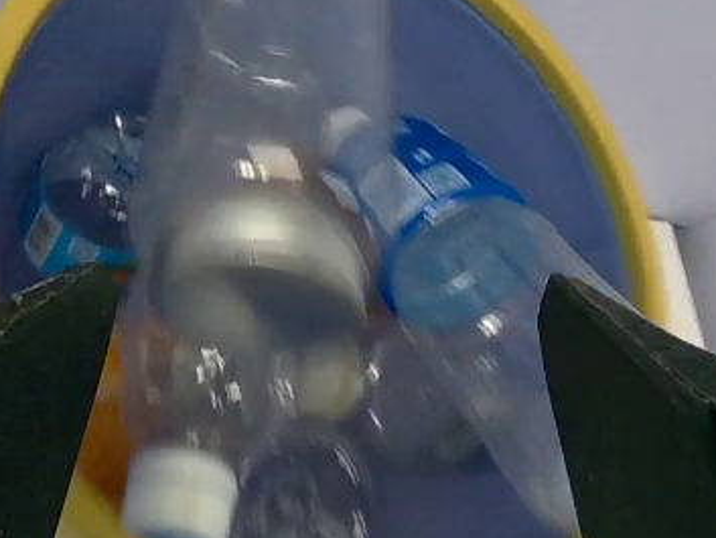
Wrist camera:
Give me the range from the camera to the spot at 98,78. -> 30 cm
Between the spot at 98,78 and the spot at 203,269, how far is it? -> 11 cm
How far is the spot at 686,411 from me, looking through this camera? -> 9 cm
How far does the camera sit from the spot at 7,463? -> 11 cm
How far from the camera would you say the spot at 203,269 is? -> 24 cm
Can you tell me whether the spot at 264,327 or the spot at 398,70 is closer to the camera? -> the spot at 264,327
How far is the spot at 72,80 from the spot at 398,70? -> 13 cm
